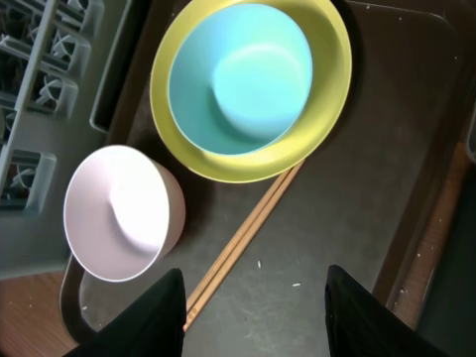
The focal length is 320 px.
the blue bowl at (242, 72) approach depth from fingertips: 9 in
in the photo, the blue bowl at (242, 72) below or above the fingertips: above
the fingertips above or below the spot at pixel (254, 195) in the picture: below
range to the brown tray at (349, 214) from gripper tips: 7 in
